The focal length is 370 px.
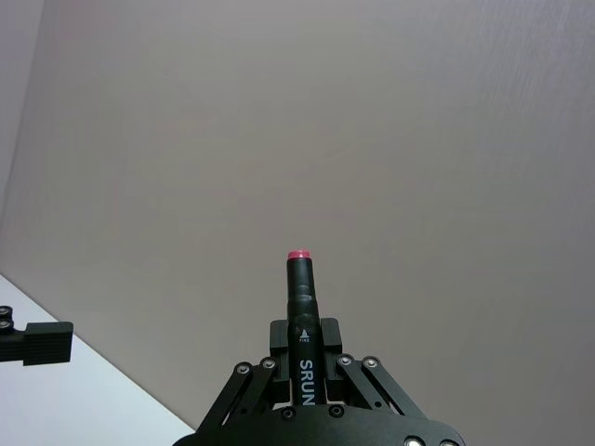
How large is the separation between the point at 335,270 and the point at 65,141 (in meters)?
0.45

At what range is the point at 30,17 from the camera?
541mm

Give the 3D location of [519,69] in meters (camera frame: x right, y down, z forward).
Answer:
(0.154, -0.106, 0.250)

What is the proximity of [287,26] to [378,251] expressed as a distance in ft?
0.75

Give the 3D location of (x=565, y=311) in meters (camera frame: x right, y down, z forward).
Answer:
(0.171, 0.056, 0.229)

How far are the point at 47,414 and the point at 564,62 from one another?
0.52 m

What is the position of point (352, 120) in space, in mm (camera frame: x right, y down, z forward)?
(49, -88, 312)

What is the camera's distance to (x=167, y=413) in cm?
40.1

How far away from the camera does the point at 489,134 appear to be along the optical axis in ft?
0.84

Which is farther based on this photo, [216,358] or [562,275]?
[216,358]

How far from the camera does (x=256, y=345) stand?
353mm

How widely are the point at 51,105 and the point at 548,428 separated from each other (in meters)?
0.69

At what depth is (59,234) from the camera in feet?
1.73

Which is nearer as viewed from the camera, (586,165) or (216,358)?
(586,165)

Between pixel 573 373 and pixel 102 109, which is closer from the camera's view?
pixel 573 373

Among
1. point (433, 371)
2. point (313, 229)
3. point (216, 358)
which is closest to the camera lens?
point (433, 371)

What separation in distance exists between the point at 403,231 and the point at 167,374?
0.31m

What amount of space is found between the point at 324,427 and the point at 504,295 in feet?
0.66

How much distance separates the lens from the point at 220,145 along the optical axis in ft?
1.27

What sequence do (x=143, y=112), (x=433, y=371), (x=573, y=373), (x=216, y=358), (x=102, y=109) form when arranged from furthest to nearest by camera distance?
(x=102, y=109)
(x=143, y=112)
(x=216, y=358)
(x=433, y=371)
(x=573, y=373)

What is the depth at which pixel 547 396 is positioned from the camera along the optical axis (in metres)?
0.23

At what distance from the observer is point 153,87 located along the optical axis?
437 mm

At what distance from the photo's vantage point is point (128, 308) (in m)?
0.45
